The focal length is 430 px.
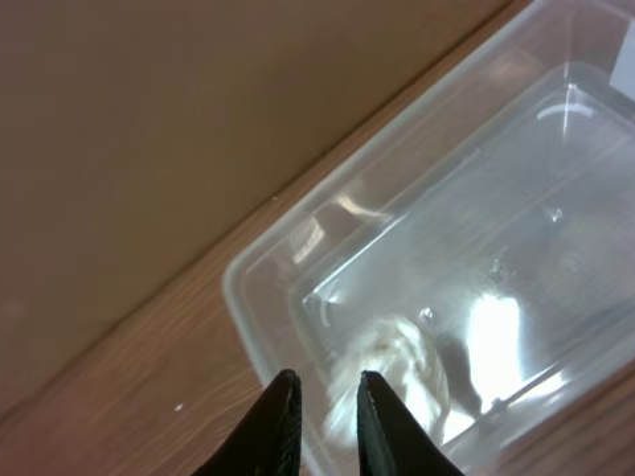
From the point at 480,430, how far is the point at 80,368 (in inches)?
16.76

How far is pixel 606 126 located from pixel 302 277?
0.26 m

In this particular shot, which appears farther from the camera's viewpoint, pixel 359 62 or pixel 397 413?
pixel 359 62

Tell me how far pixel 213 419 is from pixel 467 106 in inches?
13.46

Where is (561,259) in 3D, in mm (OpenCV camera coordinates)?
(175, 16, 303)

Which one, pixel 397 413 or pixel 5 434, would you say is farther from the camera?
pixel 5 434

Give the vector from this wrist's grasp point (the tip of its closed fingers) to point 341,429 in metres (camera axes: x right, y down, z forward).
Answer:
(0.017, 0.115, 0.241)

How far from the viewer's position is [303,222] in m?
0.30

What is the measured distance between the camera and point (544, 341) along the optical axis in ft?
0.96

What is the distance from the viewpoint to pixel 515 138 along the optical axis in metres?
0.34

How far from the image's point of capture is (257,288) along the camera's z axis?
31.6 cm

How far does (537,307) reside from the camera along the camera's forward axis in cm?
30.1

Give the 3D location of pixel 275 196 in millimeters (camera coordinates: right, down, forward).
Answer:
(-42, -43, 440)

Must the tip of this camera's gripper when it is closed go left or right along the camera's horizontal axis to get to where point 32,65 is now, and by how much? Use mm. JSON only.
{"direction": "left", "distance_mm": 162}

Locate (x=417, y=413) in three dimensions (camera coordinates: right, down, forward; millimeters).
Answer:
(74, 130, 316)

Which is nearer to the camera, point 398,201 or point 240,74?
point 240,74

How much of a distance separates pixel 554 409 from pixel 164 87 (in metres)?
0.34

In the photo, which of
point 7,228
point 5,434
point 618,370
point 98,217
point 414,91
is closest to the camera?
point 618,370

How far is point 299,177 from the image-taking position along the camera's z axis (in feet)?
1.42

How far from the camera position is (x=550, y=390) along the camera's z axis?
0.28 meters

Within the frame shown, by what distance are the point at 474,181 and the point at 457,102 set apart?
81mm

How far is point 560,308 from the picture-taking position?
0.29 meters

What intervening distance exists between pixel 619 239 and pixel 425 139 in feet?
0.50

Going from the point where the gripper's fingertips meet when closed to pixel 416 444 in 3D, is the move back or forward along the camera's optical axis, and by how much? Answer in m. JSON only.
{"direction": "back", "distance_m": 0.033}

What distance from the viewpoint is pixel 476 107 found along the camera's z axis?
12.18 inches

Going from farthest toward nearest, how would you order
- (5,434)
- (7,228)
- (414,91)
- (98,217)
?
(5,434), (414,91), (98,217), (7,228)

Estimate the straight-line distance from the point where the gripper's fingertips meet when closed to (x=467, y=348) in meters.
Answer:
0.25
